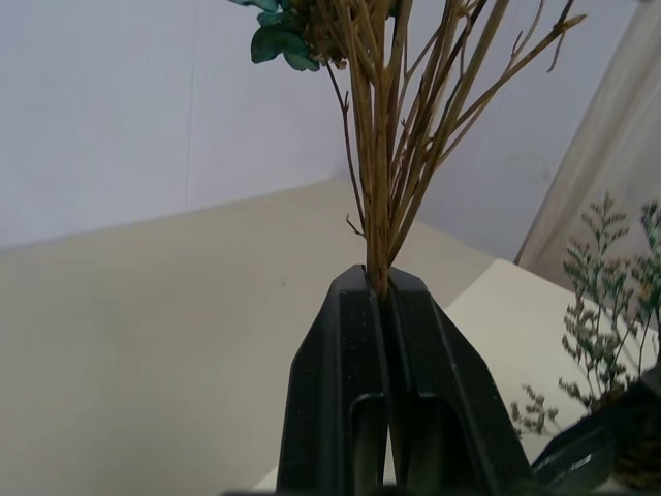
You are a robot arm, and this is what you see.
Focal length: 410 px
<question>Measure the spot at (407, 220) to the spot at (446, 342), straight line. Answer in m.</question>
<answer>Around 0.030 m.</answer>
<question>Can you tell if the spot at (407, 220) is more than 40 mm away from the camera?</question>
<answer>yep</answer>
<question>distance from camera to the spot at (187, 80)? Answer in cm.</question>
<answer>54.7 cm, roughly.</answer>
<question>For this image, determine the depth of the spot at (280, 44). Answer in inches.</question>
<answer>Depth: 4.6 in.</answer>
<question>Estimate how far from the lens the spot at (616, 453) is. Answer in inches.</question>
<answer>Estimated at 6.0 in.</answer>
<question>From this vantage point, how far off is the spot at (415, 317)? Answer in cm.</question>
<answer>Approximately 7.3 cm.</answer>
